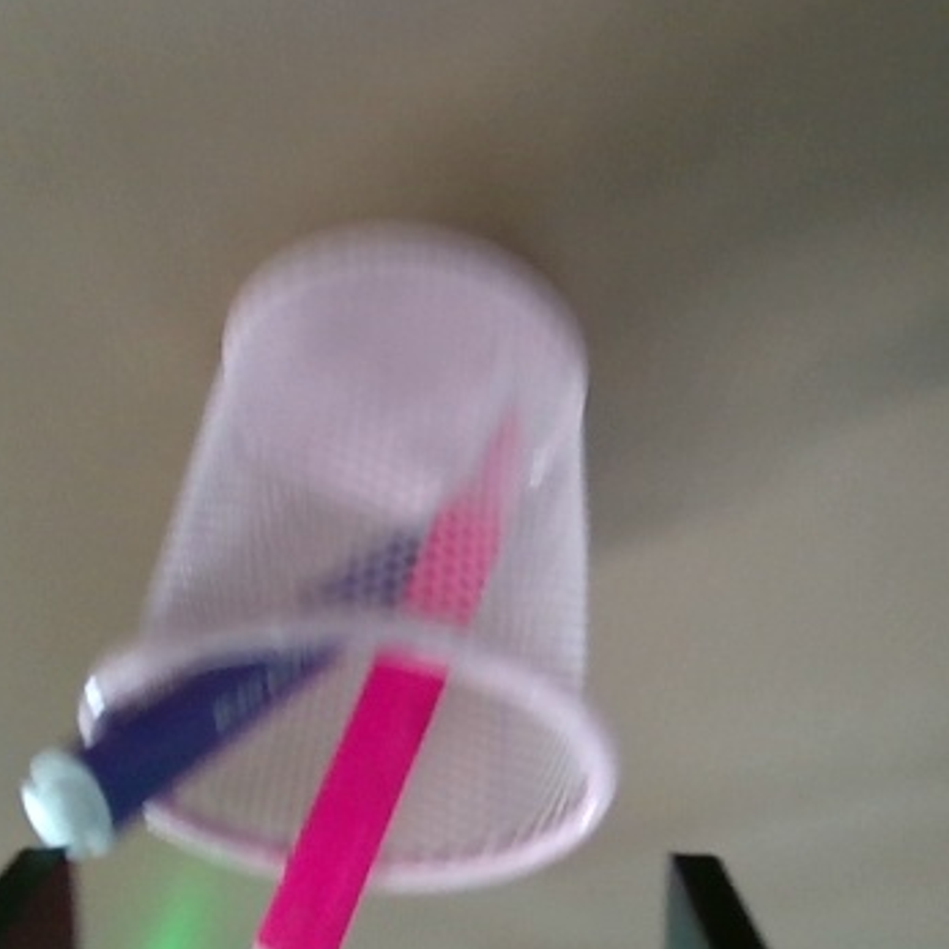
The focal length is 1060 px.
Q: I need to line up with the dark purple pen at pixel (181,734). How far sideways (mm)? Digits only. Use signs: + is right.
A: -34
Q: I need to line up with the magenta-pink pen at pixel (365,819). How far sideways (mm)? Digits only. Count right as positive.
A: -5
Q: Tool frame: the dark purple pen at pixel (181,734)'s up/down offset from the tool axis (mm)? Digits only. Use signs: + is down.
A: -19
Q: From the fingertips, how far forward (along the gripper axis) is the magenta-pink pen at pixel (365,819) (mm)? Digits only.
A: 35
